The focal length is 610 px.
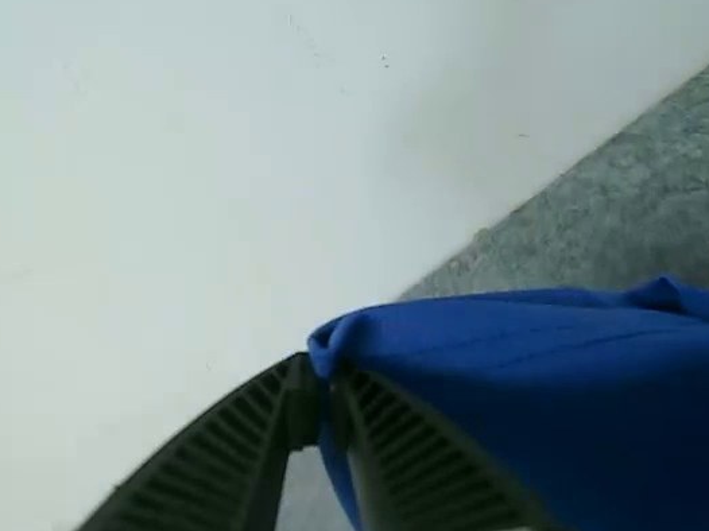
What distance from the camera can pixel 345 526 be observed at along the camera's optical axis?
12.91 inches

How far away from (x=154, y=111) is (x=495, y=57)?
7.10 inches

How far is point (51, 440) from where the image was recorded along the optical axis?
43.7 cm

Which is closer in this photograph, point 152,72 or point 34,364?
point 152,72

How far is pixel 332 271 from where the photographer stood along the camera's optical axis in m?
0.394

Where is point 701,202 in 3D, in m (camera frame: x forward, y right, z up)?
(0.298, 0.169, 0.031)

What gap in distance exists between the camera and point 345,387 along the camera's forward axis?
4.74 inches

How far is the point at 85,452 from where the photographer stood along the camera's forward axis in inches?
17.84

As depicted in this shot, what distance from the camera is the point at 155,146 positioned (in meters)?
0.313

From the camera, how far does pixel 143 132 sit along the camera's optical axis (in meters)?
0.307

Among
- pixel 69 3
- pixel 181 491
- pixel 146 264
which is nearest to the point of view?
pixel 181 491

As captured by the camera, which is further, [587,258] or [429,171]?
[429,171]

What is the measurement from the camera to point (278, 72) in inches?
11.98

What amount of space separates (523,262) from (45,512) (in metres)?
0.421

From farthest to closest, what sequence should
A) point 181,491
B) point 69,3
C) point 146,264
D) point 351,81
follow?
point 146,264 → point 351,81 → point 69,3 → point 181,491

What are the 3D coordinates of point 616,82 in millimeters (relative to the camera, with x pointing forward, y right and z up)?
(344, 148, 103)

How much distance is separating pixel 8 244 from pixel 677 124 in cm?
36.5

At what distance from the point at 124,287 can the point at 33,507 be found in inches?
9.46

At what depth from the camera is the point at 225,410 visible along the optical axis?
0.359 ft

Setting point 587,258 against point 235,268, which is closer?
point 587,258

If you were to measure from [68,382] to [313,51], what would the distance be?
0.269 metres

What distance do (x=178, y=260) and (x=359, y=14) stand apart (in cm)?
17.4

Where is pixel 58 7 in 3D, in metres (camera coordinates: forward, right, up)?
(0.263, -0.128, 0.112)
